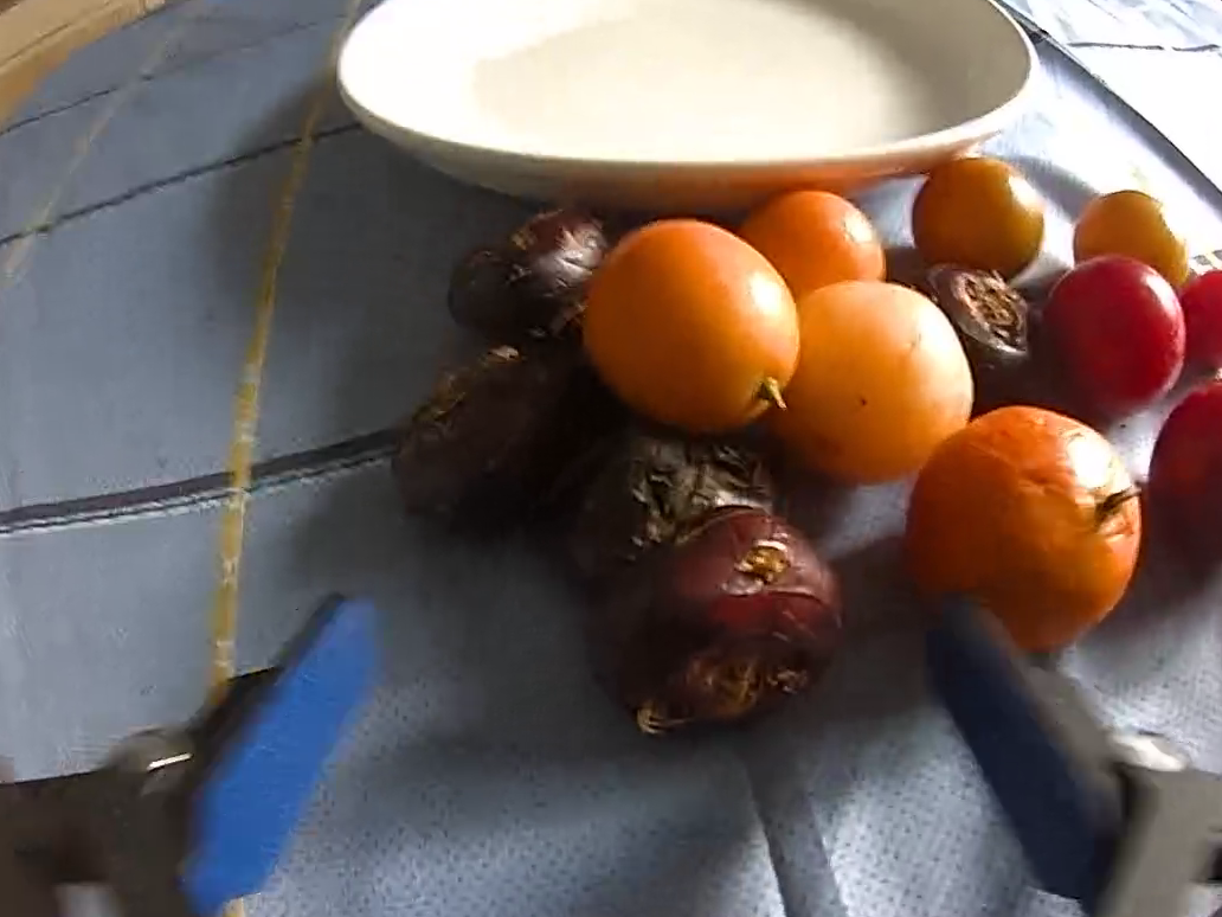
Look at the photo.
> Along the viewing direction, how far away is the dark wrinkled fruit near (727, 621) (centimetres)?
Maybe 10.0 centimetres.
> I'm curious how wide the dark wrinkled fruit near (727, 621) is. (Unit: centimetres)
I'd say 3.8 centimetres.
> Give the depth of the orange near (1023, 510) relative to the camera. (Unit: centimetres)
It's about 10.3 centimetres away.
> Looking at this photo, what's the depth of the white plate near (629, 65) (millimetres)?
It's 268 millimetres away.
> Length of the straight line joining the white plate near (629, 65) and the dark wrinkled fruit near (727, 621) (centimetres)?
About 23.6 centimetres apart.
